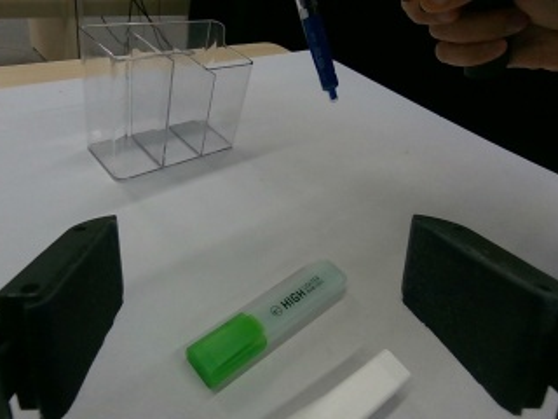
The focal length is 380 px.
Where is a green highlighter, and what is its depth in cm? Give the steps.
Position in the image: (265, 322)
Opposite edges: (253, 301), (284, 341)
Size in pixels = √((284 - 253)² + (341 - 301)²) = 51 px
True size ≈ 3.0 cm
Distance = focal length × true size / size in pixels = 380 × 3.0 / 51 = 22.4 cm
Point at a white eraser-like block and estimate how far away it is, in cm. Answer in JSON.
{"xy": [353, 393], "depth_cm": 18.9}
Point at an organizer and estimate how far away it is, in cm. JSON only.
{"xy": [164, 96], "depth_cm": 28.1}
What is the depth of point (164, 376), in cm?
19.9
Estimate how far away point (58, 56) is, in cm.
174.1
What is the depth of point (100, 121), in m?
0.29
